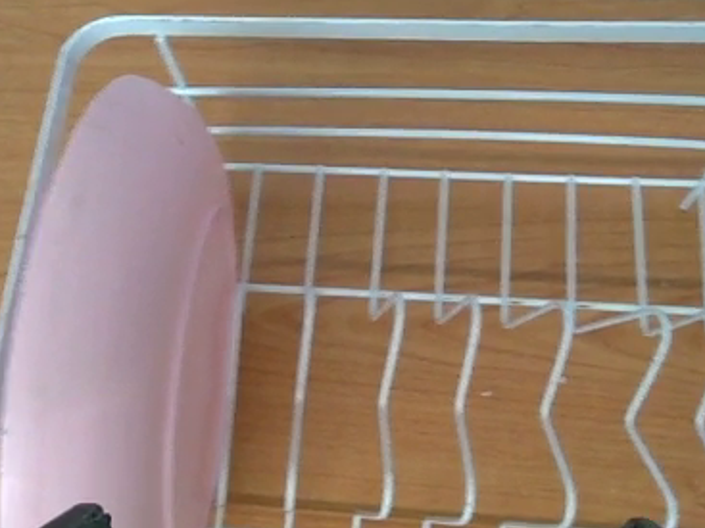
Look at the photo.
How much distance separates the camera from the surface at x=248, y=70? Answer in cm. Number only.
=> 41.8
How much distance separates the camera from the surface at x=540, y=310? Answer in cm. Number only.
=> 35.8
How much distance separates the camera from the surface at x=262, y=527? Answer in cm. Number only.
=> 33.7
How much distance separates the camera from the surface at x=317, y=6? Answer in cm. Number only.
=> 42.8
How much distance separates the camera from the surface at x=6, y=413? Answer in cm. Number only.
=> 16.0
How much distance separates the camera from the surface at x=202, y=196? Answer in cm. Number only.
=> 22.8
